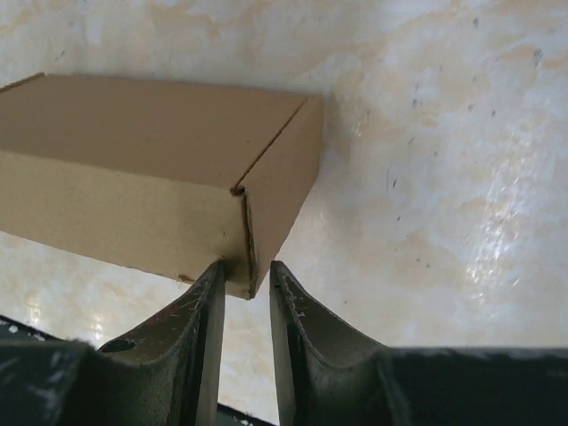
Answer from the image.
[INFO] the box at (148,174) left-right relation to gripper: Left
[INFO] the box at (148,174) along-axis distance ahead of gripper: 0.7 in
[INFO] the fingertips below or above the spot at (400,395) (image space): Above
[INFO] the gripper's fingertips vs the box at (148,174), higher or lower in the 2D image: Lower
